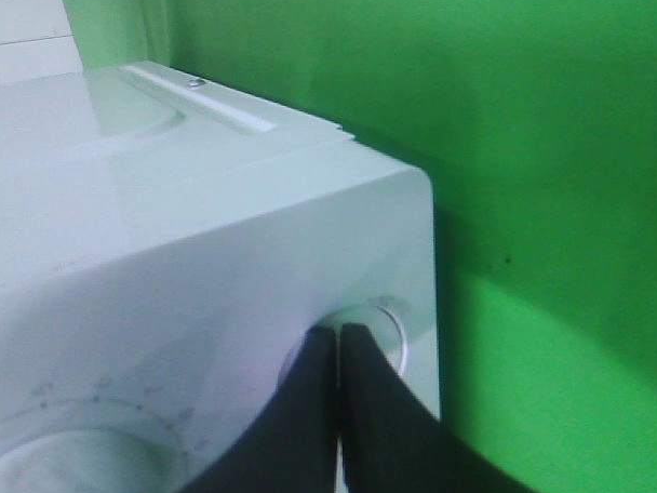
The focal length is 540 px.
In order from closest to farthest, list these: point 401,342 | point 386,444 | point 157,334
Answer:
point 386,444, point 157,334, point 401,342

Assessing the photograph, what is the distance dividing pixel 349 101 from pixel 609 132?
0.290ft

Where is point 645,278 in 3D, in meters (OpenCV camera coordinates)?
(0.058, 0.006, 0.100)

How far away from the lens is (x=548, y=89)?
107mm

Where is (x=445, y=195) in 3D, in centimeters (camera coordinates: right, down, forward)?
(3.1, -1.3, 14.1)

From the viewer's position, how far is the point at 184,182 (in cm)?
12.2

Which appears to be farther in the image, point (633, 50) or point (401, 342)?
point (401, 342)

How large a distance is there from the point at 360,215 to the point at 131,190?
50 millimetres

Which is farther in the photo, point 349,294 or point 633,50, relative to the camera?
point 349,294

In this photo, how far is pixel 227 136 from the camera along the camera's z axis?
0.155m

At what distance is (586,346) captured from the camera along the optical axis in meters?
0.115

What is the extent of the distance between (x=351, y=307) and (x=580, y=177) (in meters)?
0.053

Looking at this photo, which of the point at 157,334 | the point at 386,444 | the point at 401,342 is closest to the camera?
the point at 386,444

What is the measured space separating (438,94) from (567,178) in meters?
0.043

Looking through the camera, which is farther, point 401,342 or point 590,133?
point 401,342

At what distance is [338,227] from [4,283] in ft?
0.196

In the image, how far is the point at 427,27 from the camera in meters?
0.133

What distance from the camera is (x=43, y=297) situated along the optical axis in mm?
87

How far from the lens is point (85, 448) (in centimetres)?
9.4

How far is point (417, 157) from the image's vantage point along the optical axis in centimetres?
14.8

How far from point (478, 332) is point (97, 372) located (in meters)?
0.093

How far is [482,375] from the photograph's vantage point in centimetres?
14.7

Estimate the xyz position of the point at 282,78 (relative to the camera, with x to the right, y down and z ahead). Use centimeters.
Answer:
(-1.7, -6.4, 20.3)
